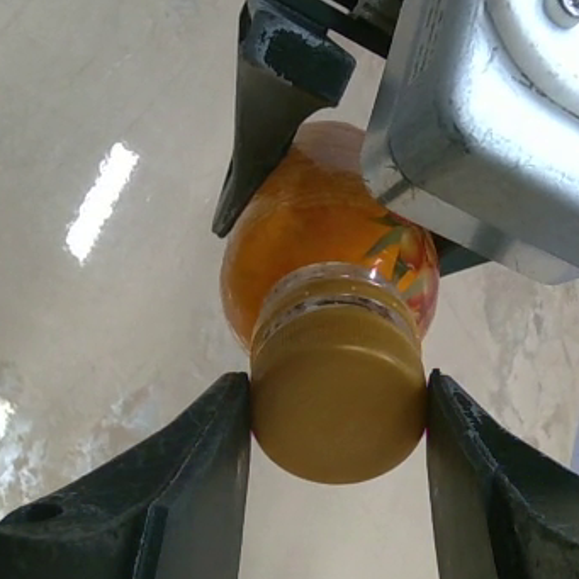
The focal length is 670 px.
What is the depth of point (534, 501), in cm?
7.9
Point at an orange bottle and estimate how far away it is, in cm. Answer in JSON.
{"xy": [328, 277], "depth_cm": 15.6}
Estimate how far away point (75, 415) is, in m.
0.40
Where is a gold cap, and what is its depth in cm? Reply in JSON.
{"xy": [337, 376], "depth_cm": 13.6}
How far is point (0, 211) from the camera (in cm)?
38.6
